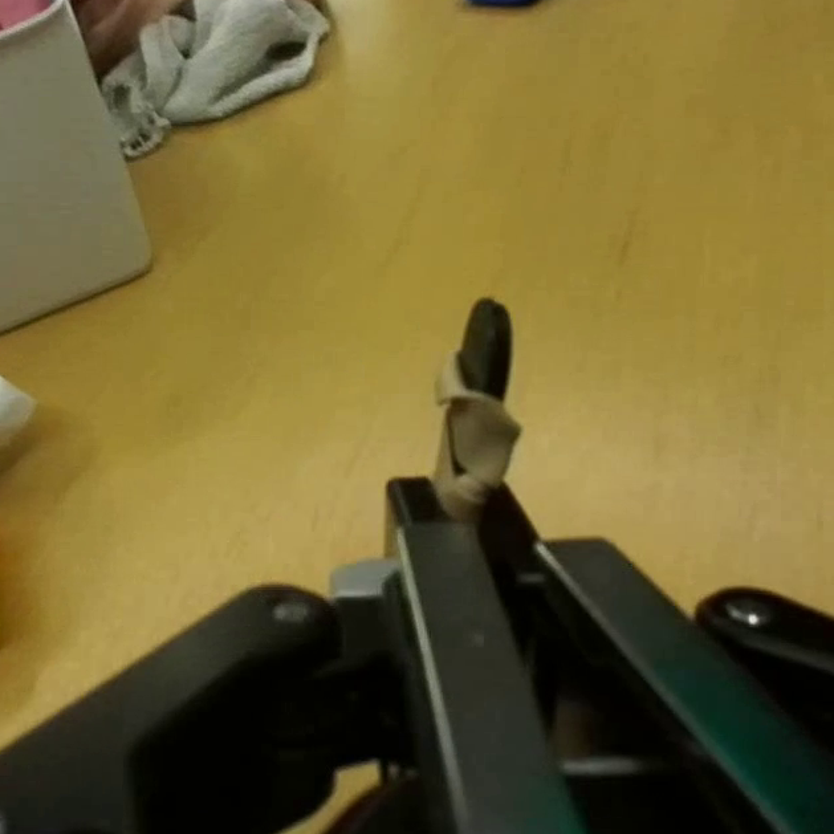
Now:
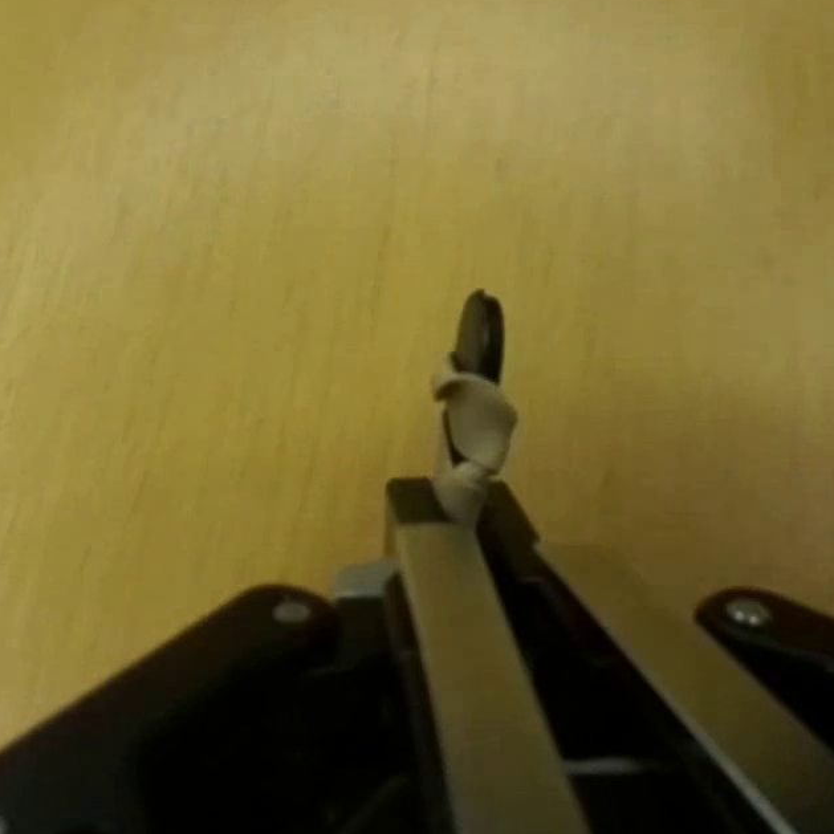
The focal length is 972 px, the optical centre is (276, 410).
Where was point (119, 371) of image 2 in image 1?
hidden
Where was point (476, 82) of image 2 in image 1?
hidden
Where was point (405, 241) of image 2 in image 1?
hidden
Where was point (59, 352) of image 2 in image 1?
hidden
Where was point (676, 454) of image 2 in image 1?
out of view
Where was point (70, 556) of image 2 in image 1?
out of view
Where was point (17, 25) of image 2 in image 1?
[234, 477]
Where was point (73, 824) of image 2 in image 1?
on the gripper
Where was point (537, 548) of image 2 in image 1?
on the gripper
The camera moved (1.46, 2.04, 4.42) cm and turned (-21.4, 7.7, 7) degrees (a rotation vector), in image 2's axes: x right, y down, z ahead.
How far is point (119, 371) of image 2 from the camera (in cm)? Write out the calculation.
In image 1: hidden, so can't triangulate
Depth ≈ 28.8 cm
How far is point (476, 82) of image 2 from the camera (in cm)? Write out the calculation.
In image 1: hidden, so can't triangulate
Depth ≈ 29.9 cm
